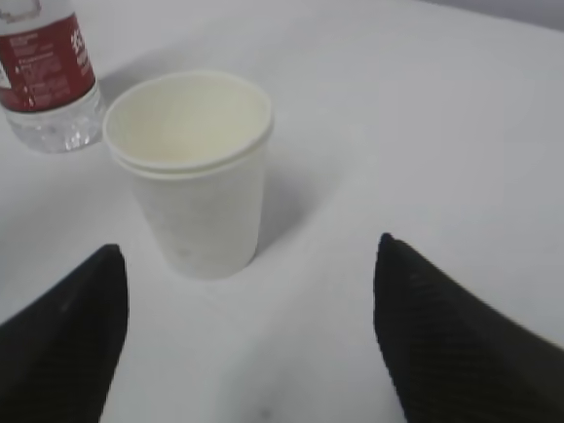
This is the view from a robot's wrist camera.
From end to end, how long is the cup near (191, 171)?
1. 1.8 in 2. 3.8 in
2
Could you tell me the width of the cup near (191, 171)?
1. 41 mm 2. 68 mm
2
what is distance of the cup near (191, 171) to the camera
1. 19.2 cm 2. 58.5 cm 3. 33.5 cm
1
